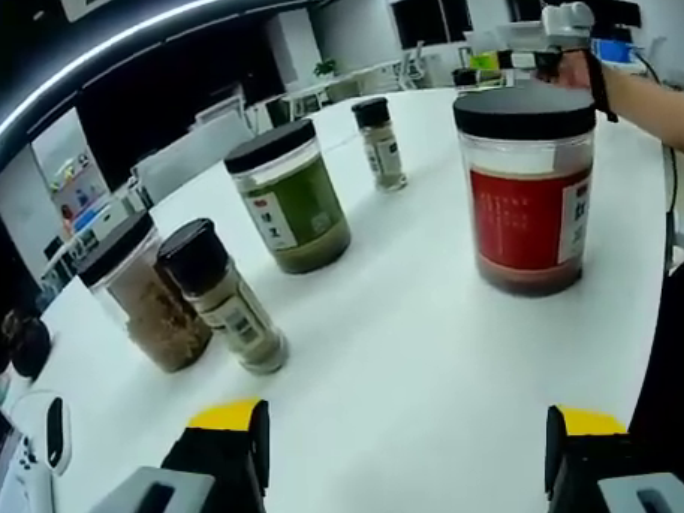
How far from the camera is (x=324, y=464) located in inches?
5.62

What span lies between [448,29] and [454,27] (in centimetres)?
10.9

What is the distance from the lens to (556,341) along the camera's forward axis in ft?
0.479

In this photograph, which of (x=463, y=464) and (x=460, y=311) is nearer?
(x=463, y=464)

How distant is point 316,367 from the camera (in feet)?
0.652

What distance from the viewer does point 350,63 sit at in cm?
528.0

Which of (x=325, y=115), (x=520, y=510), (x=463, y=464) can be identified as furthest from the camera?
(x=325, y=115)

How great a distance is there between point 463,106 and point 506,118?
3.0 cm

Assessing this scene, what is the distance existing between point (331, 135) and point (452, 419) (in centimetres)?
69.2

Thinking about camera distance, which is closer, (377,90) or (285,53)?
(377,90)

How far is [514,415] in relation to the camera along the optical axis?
0.126 metres

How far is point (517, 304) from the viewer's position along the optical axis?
0.586 ft

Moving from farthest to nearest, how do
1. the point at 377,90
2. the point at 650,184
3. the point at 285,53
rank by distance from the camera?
1. the point at 285,53
2. the point at 377,90
3. the point at 650,184

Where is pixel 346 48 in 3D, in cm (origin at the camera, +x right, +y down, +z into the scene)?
(-9.3, -397.2, 513.2)

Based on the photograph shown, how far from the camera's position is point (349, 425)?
15.8 centimetres

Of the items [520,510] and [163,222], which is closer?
[520,510]

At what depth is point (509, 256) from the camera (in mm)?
168

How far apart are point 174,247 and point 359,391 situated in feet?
0.436

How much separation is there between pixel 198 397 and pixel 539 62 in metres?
0.525

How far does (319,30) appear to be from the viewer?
5.207m

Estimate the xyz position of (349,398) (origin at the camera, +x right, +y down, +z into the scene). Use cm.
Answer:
(0.2, 8.2, 17.1)

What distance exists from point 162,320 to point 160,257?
0.310ft

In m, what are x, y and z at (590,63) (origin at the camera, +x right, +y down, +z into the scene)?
(0.304, -0.260, 0.256)
